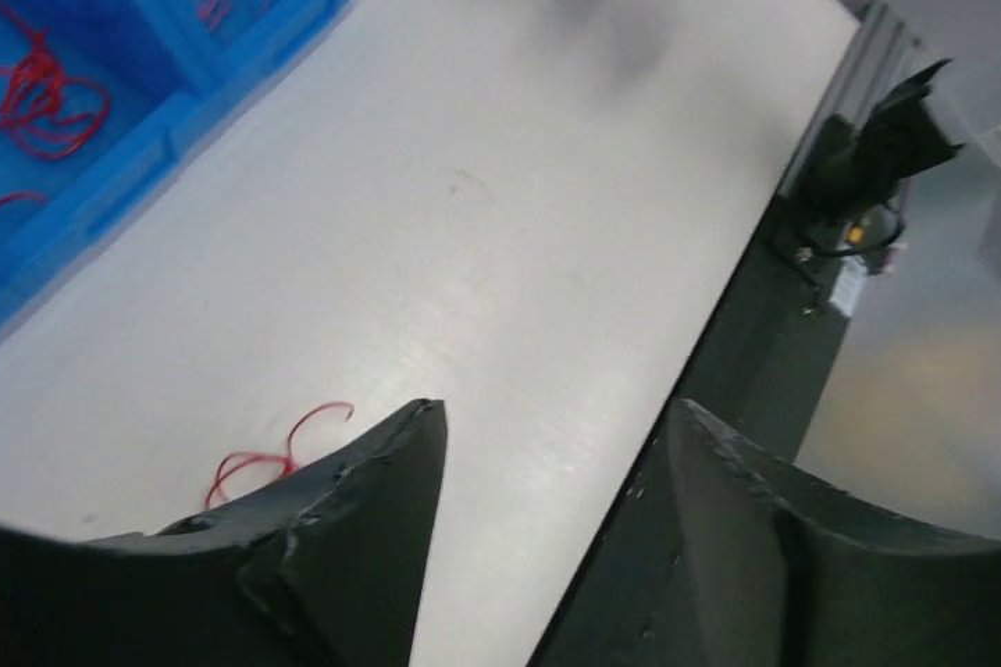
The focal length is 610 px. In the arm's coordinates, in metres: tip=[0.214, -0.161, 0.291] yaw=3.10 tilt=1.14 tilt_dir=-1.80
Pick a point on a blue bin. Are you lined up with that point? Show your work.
Blue bin: pixel (180, 61)
Where the gripper would land if lowered straight down: (404, 453)
Gap right in the picture ≈ -0.143 m
Gap up in the picture ≈ 0.201 m
Picture right, in the arm's axes = (cos(yaw), sin(yaw)) = (cos(3.10), sin(3.10)) = (-0.999, 0.042)
Picture up, in the arm's axes = (-sin(yaw), cos(yaw)) = (-0.042, -0.999)
Move = gap right × picture right + gap up × picture up = -0.143 × (-0.999, 0.042) + 0.201 × (-0.042, -0.999) = (0.134, -0.207) m
Goal = tip + move = (0.214, -0.161) + (0.134, -0.207) = (0.348, -0.368) m
Distance to move = √(0.134² + (-0.207)²) = 0.247 m
Lined up (within 0.02 m)? 0.247 ≥ 0.02, so no
